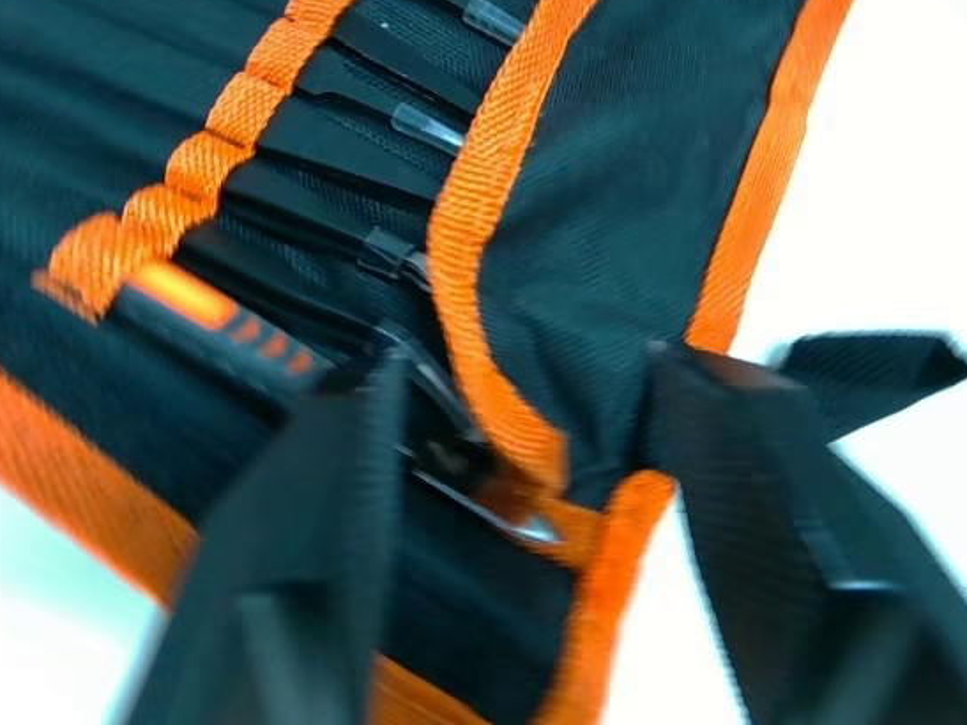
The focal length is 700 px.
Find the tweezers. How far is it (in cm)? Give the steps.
Location: (416, 133)
Edge pixels: (305, 65), (462, 131)
Size in pixels = sqrt((462 - 305)^2 + (131 - 65)^2) = 170 px
True size ≈ 3.2 cm
Depth = focal length * true size / size in pixels = 700 * 3.2 / 170 = 13.2 cm
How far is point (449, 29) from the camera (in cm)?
13.7
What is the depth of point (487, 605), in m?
0.103
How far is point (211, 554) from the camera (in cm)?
6.1
